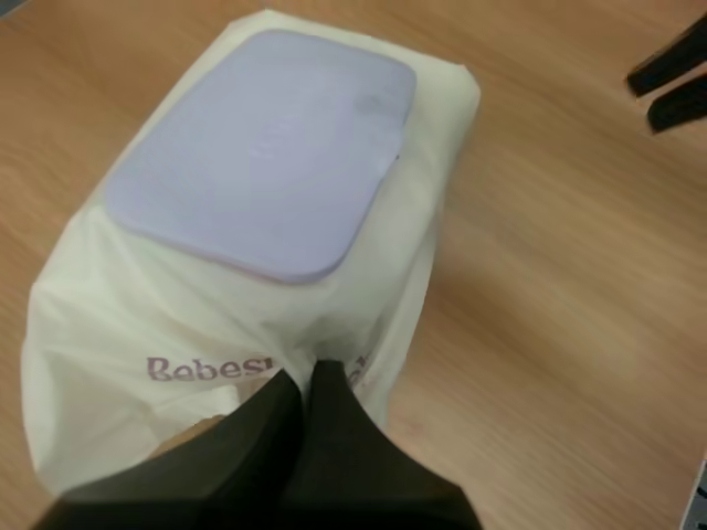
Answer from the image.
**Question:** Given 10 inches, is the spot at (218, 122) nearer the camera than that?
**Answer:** yes

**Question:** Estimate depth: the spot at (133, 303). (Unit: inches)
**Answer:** 4.5 inches

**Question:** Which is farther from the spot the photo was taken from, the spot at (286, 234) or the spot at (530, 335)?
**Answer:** the spot at (530, 335)

